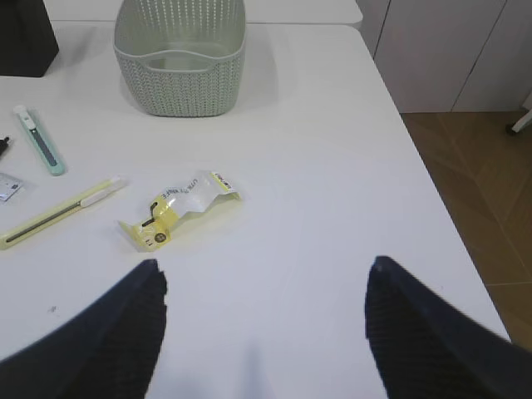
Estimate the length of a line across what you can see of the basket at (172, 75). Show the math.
True size ≈ 14.0 cm
Edge pixels: (117, 58), (243, 58)
Apparent size = 243 - 117 = 126 px
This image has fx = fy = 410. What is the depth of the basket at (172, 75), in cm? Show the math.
Depth = focal length * true size / apparent size = 410 * 14.0 / 126 = 45.6 cm
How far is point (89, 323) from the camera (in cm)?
8.2
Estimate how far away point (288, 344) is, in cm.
34.3
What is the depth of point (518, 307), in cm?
107.4
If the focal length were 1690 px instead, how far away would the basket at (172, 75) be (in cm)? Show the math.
Depth = focal length * true size / apparent size = 1690 * 14.0 / 126 = 187.8 cm
